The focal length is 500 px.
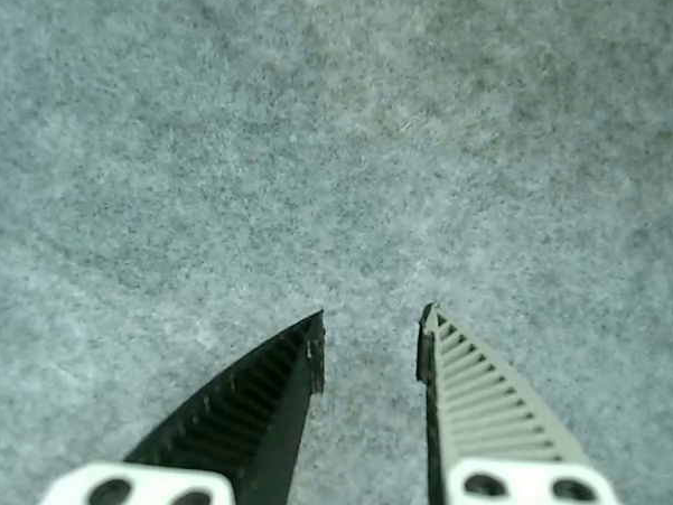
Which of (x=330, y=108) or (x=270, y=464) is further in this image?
(x=330, y=108)

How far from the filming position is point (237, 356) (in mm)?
141

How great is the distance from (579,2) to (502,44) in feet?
0.091

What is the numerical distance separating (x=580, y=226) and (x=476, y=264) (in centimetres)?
3.3

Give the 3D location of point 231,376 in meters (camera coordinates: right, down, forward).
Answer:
(-0.022, 0.025, 0.103)

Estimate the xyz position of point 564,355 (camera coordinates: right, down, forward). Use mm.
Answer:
(68, 30, 150)

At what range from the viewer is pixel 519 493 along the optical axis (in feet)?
0.224

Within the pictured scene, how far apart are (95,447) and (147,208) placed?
6.6 centimetres

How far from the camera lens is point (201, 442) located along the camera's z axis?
0.284 ft

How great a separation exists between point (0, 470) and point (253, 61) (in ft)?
0.425

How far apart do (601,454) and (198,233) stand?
0.135 meters

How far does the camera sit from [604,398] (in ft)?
0.498

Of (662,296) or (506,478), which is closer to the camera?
(506,478)

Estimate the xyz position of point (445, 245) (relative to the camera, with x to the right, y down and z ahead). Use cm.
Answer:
(3.1, -0.2, 14.6)

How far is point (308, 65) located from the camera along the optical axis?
14.1 cm

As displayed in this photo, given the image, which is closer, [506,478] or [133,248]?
[506,478]

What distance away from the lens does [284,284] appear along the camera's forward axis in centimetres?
14.2

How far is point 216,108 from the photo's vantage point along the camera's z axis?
5.45 inches

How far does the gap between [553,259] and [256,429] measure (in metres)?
0.102

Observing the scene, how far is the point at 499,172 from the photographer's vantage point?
14.7cm

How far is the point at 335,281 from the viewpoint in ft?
0.469
